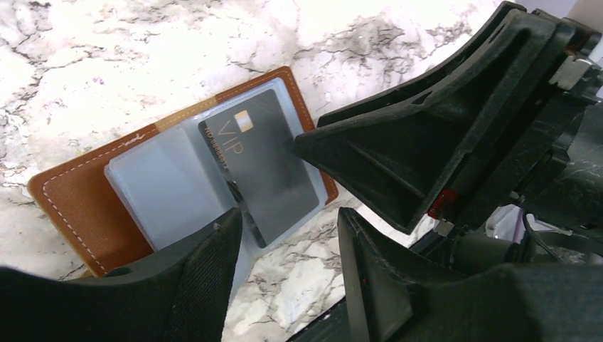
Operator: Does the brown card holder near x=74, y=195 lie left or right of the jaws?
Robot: Left.
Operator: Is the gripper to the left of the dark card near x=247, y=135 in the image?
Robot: No.
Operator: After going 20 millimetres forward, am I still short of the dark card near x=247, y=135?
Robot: Yes.
